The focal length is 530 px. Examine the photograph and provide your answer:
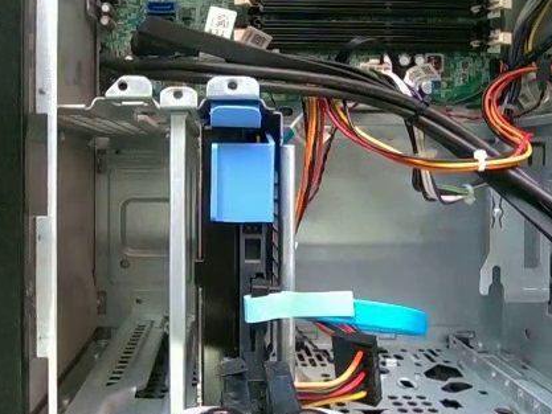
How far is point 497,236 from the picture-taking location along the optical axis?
0.286 m

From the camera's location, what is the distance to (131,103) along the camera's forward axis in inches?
7.14

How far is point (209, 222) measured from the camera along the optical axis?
17.5 centimetres

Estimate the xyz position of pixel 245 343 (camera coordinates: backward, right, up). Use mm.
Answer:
(-179, -11, -46)

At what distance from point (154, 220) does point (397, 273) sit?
0.156 meters

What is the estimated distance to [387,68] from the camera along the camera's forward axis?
29.3cm

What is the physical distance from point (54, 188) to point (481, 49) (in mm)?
265

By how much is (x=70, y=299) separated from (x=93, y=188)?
0.080 m

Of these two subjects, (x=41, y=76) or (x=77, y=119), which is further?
(x=77, y=119)

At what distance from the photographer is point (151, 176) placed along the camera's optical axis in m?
0.317

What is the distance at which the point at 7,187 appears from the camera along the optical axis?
14.7 cm

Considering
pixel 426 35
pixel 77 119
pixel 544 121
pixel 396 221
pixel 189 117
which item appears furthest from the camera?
pixel 396 221

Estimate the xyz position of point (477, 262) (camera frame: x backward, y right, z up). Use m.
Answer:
(-0.347, 0.126, -0.035)

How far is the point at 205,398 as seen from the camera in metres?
0.179

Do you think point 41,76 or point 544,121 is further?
point 544,121

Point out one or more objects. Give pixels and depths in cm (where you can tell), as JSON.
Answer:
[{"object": "disk", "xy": [241, 183], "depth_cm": 17.1}, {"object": "light blue cable", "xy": [360, 315]}]

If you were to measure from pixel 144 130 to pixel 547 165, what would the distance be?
21.4cm

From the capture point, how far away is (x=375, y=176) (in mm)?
337
